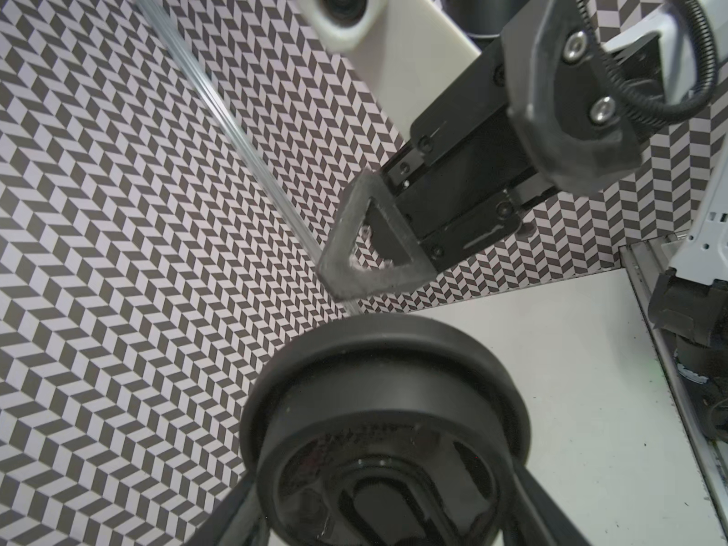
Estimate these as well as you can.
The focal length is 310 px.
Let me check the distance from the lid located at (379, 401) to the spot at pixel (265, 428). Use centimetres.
about 4.0 cm
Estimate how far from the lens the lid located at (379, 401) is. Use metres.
about 0.072 m
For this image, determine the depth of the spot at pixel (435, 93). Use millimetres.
about 145 mm
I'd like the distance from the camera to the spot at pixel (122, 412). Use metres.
about 0.485 m
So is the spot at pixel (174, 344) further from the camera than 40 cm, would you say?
yes
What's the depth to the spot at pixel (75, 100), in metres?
about 0.527 m
